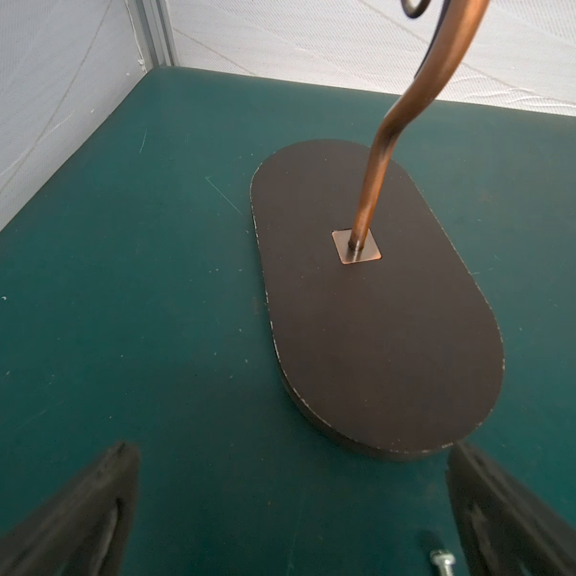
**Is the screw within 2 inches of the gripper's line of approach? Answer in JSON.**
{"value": false}

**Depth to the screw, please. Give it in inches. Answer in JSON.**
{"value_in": 4.9}

